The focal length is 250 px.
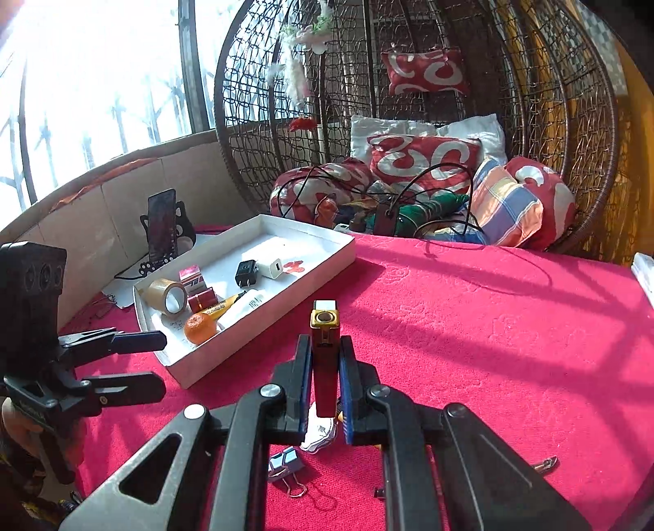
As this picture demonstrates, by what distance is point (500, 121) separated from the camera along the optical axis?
1.878 feet

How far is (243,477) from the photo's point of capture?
42 mm

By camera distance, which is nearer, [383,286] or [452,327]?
[452,327]

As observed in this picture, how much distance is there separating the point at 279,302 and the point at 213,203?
60.5 cm

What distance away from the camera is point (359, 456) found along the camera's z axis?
0.152m

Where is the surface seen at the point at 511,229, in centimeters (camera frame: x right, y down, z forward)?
(31.6, -7.8, 33.4)

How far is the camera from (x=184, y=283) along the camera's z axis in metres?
0.318

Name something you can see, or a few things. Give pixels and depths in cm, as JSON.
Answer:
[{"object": "stand", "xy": [184, 227], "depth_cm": 46.4}, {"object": "slim red bar", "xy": [325, 367], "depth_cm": 11.1}, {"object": "wicker chair", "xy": [370, 68], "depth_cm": 71.4}]

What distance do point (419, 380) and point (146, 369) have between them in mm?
318

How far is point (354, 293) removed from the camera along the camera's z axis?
1.046 feet

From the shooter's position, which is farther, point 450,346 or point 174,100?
point 174,100

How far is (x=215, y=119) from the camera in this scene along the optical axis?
1.688 ft

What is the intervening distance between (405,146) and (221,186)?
617 millimetres

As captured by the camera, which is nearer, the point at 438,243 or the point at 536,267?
the point at 536,267

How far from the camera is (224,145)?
1.772 ft

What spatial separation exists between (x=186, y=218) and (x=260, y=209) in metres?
0.182

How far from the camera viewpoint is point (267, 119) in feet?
2.187

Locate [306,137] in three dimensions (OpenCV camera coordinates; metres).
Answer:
(-0.063, -0.474, 0.772)
